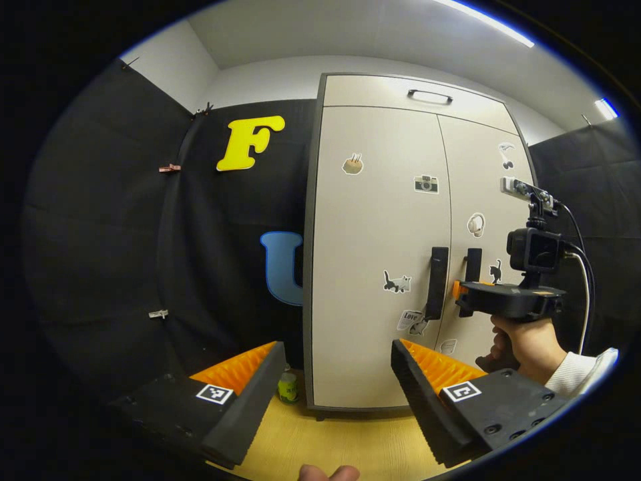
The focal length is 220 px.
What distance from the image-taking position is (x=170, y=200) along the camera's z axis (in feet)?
2.442

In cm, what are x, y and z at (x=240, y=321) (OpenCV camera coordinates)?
(-35.2, 39.2, 81.5)

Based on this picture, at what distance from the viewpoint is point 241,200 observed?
31.24 inches

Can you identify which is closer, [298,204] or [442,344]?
[442,344]

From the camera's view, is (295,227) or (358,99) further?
(295,227)

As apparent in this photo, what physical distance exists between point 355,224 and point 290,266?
48.0cm

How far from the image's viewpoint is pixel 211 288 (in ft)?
2.611

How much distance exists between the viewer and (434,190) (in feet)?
1.137

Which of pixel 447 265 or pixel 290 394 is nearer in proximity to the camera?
pixel 447 265

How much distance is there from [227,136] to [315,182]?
2.361 feet

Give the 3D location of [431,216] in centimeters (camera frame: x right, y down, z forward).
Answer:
(20.0, -5.1, 34.7)

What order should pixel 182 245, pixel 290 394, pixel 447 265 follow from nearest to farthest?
pixel 447 265
pixel 290 394
pixel 182 245

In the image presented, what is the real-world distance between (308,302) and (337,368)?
184 mm

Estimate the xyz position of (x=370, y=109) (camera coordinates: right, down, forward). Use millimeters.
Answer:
(102, -321, 369)

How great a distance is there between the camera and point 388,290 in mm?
360

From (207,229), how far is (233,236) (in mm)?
117

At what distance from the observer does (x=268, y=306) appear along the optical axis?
2.648 feet

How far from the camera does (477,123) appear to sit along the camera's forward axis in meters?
0.330

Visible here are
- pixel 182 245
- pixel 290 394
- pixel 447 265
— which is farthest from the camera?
pixel 182 245

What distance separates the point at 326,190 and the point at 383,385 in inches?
19.31

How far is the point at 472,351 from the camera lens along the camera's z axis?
12.73 inches

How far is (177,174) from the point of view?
2.488ft

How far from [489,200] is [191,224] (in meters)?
0.988
